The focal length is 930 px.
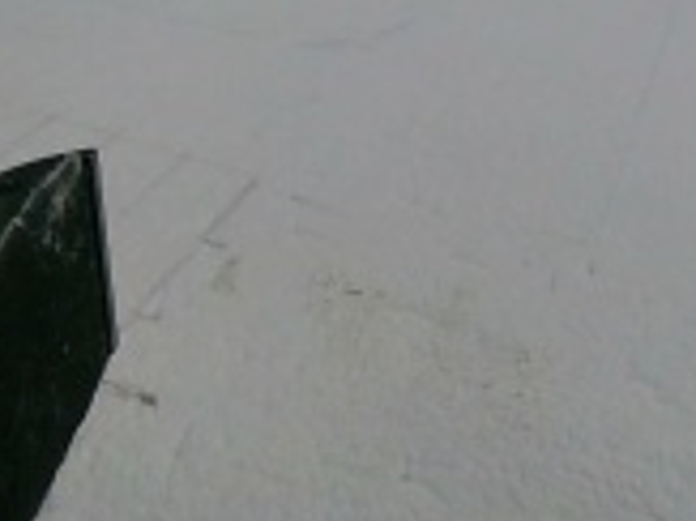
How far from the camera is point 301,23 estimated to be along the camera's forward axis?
0.270 metres

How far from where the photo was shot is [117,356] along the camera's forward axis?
0.559 feet

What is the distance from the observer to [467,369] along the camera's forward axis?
17.0cm

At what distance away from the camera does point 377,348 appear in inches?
6.83

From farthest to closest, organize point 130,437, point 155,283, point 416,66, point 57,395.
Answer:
point 416,66 → point 155,283 → point 130,437 → point 57,395

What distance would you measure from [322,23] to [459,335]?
129 mm

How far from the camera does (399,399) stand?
0.165m

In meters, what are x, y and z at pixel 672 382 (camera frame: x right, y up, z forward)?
(0.058, -0.022, 0.168)

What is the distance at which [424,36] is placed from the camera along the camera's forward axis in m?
0.265

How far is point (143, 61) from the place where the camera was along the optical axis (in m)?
0.251

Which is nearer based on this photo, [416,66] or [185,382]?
[185,382]

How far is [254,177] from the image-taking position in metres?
0.213

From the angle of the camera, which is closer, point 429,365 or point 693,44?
point 429,365

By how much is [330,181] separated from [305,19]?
8.1 cm

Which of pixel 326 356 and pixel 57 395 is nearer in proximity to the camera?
pixel 57 395

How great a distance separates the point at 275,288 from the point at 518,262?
0.050m

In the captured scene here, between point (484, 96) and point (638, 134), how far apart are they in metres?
0.040

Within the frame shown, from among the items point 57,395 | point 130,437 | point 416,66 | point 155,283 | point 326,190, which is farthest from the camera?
point 416,66

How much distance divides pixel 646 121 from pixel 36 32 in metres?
0.171

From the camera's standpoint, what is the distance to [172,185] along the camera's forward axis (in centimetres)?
20.9

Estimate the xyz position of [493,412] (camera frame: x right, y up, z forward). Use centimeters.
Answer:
(2.5, -2.6, 16.3)

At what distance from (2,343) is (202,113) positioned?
6.42 inches

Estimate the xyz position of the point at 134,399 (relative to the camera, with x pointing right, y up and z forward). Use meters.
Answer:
(-0.037, -0.023, 0.163)
